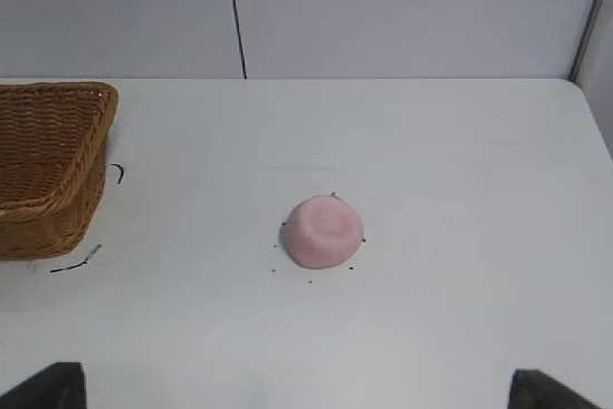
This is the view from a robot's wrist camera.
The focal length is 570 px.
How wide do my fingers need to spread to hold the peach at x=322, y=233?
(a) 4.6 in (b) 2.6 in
(b)
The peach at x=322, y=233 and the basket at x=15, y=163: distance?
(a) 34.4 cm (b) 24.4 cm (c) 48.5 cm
(a)
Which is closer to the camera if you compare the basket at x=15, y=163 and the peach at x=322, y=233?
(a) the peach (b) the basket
(a)
